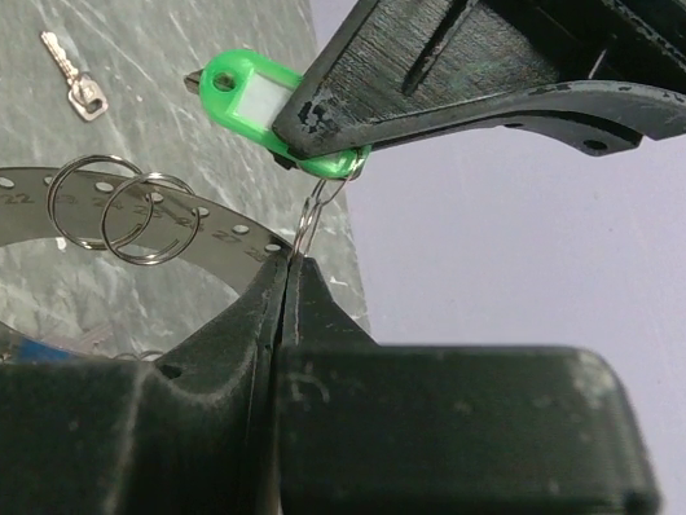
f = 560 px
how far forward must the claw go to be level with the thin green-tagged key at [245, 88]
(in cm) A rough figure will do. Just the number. 3
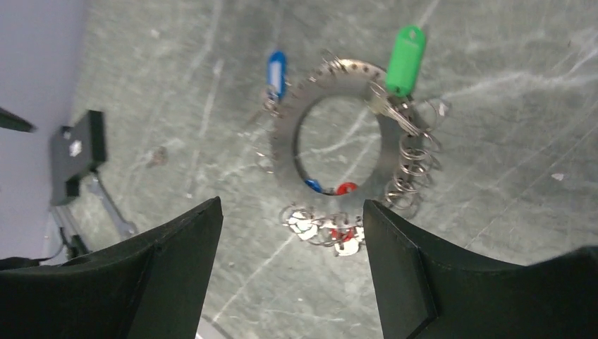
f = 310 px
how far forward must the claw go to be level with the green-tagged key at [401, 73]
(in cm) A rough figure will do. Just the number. 11
